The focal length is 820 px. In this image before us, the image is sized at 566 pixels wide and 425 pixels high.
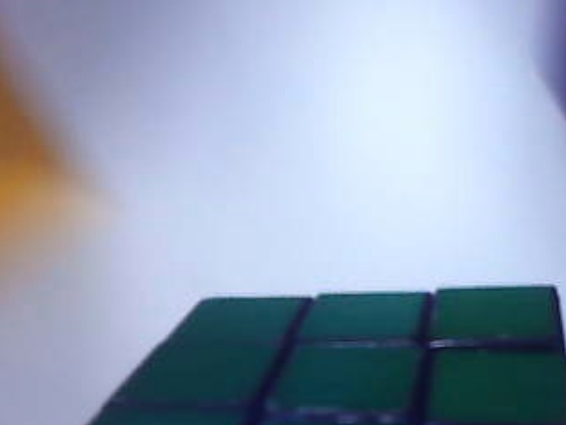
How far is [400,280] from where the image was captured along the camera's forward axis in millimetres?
280

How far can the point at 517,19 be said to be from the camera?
27.2 centimetres

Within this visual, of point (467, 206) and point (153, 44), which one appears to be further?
point (153, 44)

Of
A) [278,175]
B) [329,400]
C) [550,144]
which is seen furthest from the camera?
[278,175]

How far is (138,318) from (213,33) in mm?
106

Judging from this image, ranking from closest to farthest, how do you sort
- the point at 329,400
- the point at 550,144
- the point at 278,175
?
the point at 329,400
the point at 550,144
the point at 278,175

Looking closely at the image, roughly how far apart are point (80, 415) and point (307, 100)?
0.464ft

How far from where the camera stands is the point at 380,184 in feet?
0.932

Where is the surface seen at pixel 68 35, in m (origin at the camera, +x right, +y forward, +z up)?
(-0.078, 0.326, 0.065)

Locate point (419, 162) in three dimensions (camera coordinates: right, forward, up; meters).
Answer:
(0.047, 0.280, 0.017)

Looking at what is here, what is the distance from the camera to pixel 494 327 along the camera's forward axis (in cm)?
10.6

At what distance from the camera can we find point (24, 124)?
324 mm

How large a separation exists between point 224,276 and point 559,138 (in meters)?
0.127

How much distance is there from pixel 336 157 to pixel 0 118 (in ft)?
0.403

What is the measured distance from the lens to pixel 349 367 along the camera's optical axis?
10.2 centimetres

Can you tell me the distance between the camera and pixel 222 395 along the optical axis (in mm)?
99

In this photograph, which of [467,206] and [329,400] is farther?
[467,206]

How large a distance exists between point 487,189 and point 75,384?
16.6cm

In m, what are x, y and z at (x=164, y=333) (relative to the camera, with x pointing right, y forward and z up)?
(-0.042, 0.306, -0.044)

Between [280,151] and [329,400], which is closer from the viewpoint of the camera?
[329,400]

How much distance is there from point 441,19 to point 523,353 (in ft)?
0.658

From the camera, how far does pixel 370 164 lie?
0.938ft

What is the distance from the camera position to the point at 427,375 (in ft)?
0.327
